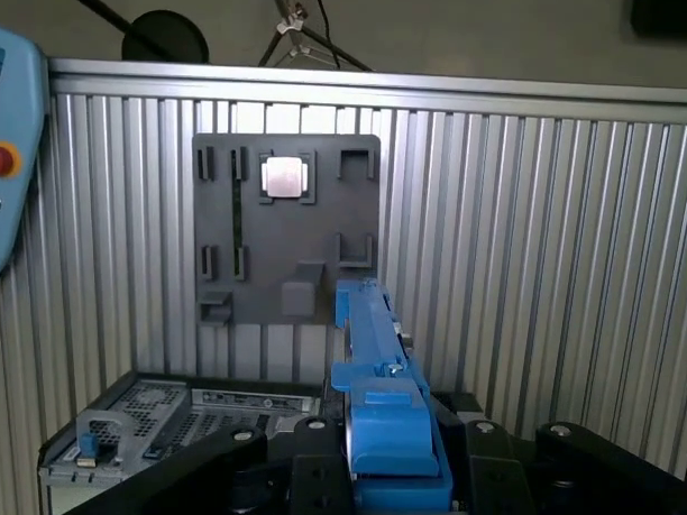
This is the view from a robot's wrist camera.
Range to the point at (x=51, y=272)? Report lengths in inches.
Close to 20.1 inches.
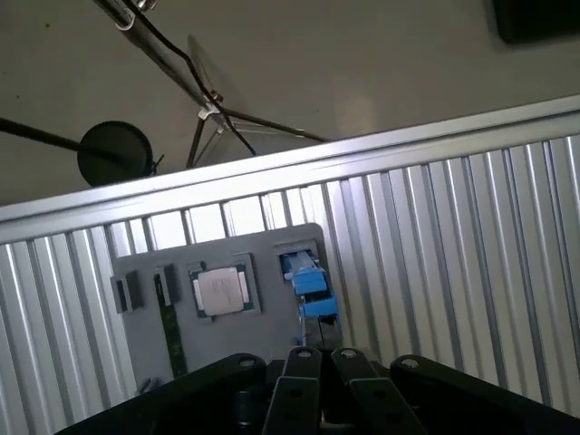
Range to the point at (x=561, y=218)? Report lengths in inches.
Close to 13.9 inches.
